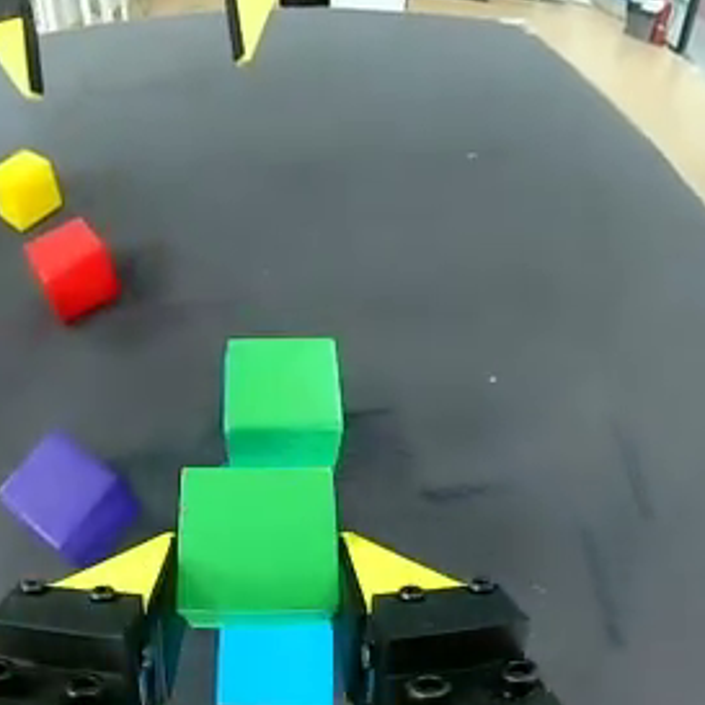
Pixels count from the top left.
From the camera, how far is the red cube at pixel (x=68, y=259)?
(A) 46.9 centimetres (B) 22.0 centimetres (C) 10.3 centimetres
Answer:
(B) 22.0 centimetres
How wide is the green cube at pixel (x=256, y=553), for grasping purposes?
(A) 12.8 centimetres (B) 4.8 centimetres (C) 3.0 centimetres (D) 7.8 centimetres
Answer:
(C) 3.0 centimetres
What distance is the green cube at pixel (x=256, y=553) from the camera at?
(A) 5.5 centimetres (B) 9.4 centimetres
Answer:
(B) 9.4 centimetres
